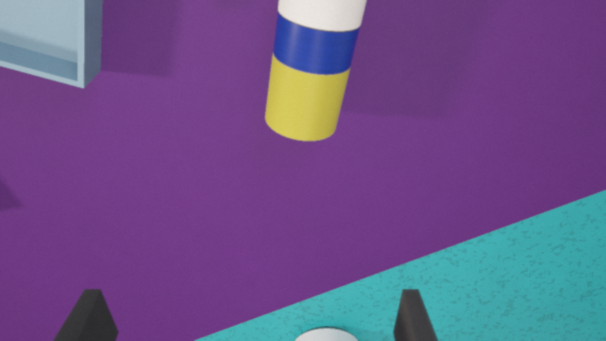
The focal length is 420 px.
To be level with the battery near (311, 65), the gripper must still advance 8.6 cm.
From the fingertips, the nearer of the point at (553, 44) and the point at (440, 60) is the point at (440, 60).
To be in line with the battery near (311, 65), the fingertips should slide 1.7 cm to the right.
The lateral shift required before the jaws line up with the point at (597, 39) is 14.5 cm to the right.
